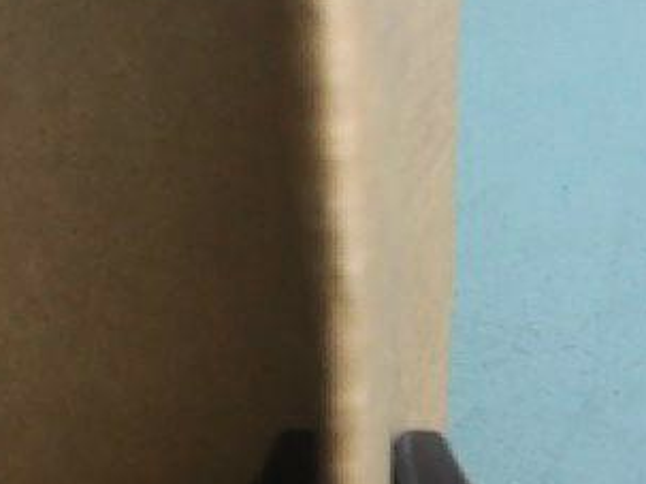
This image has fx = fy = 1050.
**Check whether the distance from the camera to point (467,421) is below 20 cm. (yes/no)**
no

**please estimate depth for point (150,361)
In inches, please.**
about 6.8 in

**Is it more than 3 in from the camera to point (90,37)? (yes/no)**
yes

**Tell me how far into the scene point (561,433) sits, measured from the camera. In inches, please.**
about 16.5 in

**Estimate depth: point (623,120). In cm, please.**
about 46.4 cm

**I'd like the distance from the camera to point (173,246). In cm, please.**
about 16.7 cm

